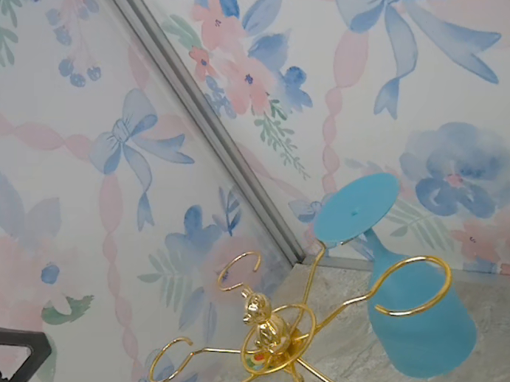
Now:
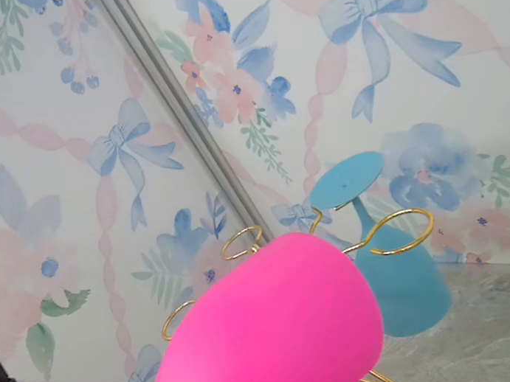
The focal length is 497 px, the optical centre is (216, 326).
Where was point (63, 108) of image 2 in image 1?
[62, 104]
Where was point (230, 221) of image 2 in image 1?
[245, 217]
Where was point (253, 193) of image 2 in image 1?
[269, 187]
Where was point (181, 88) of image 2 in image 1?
[191, 76]
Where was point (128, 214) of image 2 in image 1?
[134, 214]
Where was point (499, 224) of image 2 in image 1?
out of view
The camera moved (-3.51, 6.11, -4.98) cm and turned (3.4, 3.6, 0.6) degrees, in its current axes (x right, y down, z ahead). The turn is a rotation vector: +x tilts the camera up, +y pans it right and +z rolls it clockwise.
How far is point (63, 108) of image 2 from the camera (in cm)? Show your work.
In image 1: (62, 104)
Lens distortion: small, but non-square pixels can throw off triangulation
Depth by eye ≈ 79.1 cm
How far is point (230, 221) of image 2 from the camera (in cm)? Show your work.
In image 1: (245, 217)
Lens distortion: small, but non-square pixels can throw off triangulation
Depth by eye ≈ 102.7 cm
